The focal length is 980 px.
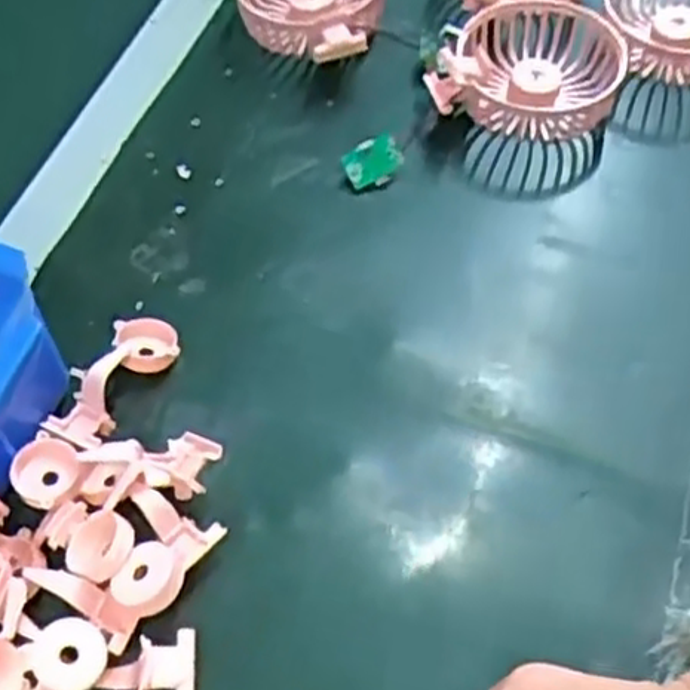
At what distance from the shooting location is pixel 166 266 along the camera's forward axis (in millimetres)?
505

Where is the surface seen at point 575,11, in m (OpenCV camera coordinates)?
(0.127, -0.185, 0.559)

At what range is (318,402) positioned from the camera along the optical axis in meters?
0.453

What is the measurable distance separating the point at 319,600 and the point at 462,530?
2.71 inches

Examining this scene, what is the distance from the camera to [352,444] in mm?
441

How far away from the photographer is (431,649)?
0.389 m

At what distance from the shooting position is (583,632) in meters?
0.397

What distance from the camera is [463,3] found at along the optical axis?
0.574 metres

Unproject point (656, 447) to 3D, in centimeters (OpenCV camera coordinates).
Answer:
(14.0, 4.6, 44.4)

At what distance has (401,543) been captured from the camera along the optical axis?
41.6cm

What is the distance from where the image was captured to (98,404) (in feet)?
1.436

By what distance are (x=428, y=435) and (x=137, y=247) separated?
0.608ft

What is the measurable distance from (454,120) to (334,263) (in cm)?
11.7

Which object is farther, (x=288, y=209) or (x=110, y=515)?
(x=288, y=209)

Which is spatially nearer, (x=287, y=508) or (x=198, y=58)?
(x=287, y=508)

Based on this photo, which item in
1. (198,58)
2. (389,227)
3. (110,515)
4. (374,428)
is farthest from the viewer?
(198,58)

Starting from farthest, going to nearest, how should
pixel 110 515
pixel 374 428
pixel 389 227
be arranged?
pixel 389 227
pixel 374 428
pixel 110 515

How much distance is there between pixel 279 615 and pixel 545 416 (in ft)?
0.501

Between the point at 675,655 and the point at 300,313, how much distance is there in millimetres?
226

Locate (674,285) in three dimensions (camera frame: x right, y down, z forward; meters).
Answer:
(0.165, -0.029, 0.500)

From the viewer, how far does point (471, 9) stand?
0.574m

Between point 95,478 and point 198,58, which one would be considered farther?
point 198,58

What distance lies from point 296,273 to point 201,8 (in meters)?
0.245
